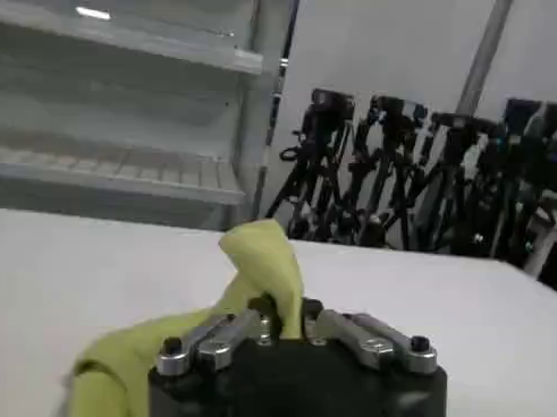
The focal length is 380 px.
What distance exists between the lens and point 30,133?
46.73 inches

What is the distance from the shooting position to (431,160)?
1556mm

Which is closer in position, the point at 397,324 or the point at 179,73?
the point at 397,324

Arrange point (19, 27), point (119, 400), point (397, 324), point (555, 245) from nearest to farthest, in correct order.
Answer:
point (119, 400) < point (397, 324) < point (19, 27) < point (555, 245)

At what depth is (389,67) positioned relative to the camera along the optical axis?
166.8 centimetres

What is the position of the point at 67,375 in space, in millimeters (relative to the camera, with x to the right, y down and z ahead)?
(-170, 135, 290)

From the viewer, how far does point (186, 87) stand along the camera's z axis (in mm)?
1295

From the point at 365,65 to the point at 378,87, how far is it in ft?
0.387

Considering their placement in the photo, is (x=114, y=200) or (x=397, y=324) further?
(x=114, y=200)

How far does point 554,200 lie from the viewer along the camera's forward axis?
177.0 centimetres

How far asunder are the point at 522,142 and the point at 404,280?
3.793 ft

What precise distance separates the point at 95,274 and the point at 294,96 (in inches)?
51.07

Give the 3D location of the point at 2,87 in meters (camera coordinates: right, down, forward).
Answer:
(-0.890, -0.390, 1.164)

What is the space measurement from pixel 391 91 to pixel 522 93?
703 millimetres

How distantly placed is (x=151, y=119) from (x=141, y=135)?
0.222 feet

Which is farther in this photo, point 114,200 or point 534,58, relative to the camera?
point 534,58

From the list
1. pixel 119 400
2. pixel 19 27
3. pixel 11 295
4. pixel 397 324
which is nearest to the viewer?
pixel 119 400

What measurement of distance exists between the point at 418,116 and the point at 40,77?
1.275 m

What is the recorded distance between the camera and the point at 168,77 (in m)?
1.271

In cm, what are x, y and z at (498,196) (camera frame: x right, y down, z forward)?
(85.0, -4.6, 148.0)

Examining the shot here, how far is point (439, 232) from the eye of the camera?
136.4cm

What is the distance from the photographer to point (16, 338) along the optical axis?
0.315 m

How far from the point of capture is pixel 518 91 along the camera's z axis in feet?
6.128
